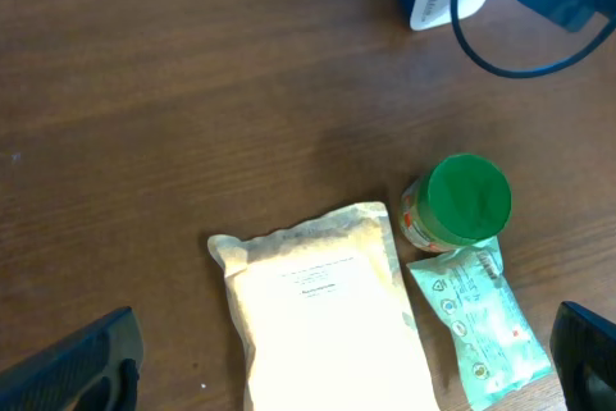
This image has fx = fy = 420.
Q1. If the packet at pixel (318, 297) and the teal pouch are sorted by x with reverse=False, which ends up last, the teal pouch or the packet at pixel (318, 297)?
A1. the teal pouch

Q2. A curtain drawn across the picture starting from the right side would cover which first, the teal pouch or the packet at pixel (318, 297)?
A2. the teal pouch

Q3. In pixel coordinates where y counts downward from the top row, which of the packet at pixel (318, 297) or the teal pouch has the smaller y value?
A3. the packet

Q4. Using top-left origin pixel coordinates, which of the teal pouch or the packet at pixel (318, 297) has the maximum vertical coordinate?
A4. the teal pouch

